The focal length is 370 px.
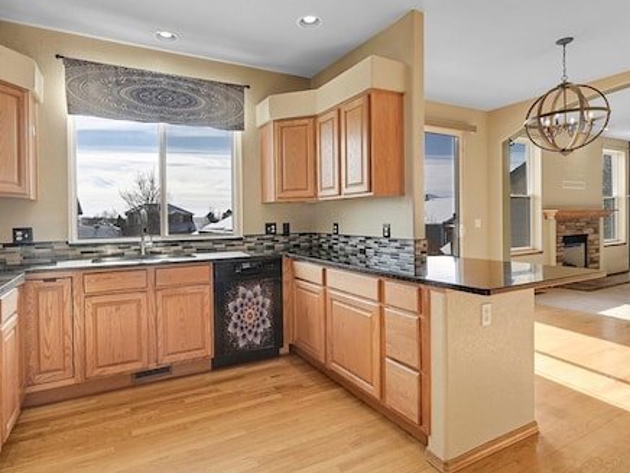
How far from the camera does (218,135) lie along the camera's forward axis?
11.9 ft

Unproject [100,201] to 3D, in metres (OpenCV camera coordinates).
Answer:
(-1.91, -0.31, 3.12)

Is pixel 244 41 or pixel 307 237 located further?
pixel 307 237

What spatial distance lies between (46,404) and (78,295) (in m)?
0.79

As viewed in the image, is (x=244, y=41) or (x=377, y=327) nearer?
(x=377, y=327)

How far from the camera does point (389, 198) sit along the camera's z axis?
302cm

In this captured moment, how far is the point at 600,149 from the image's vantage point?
7336 millimetres

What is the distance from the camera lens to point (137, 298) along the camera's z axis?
2762mm

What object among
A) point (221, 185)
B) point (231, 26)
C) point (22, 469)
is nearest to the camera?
point (22, 469)

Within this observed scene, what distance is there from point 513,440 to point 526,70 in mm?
3596

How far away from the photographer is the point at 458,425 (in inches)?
81.6

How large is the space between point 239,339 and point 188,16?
8.66ft

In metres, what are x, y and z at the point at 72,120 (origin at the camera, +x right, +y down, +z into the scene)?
(-2.06, -0.98, 2.95)

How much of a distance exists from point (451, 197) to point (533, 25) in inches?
98.6

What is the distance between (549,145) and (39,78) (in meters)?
4.19

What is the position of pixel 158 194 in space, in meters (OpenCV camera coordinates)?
(-1.49, -0.40, 3.37)

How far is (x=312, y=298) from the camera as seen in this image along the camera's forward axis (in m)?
3.15

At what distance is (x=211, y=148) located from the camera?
360cm

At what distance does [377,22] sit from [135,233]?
273 cm

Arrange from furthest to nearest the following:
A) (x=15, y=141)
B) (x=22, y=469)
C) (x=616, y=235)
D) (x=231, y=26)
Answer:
(x=616, y=235) > (x=231, y=26) > (x=15, y=141) > (x=22, y=469)

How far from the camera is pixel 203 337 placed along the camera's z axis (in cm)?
304

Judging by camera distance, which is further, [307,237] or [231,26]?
[307,237]

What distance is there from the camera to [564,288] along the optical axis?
22.2 ft
